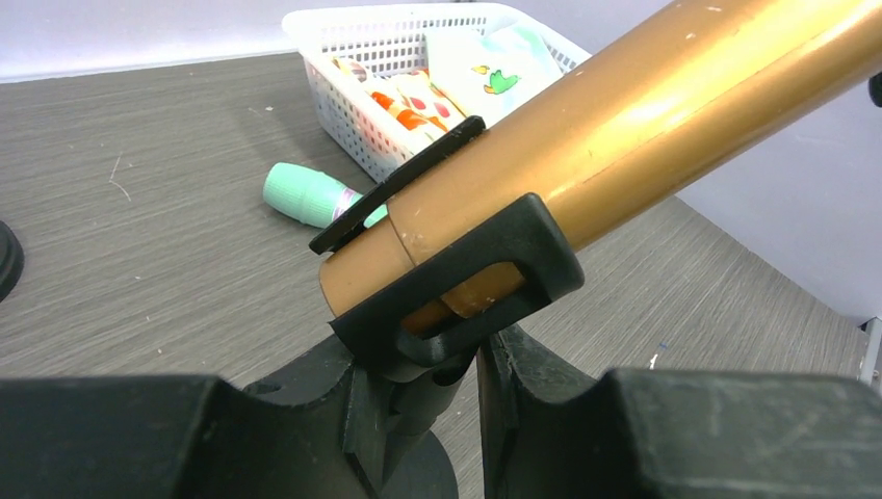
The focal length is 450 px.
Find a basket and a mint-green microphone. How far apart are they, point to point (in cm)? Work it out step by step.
Basket: pixel (374, 35), depth ~ 47.7 cm
Mint-green microphone: pixel (307, 194), depth ~ 35.7 cm
Difference across the image ~ 18.9 cm
Depth difference = 47.7 - 35.7 = 12.0 cm
Distance = sqrt(difference across the image**2 + depth difference**2) = sqrt(18.9**2 + 12.0**2) = 22.4 cm
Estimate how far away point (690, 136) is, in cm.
7.4
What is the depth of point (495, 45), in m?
0.575
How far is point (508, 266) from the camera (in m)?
0.080
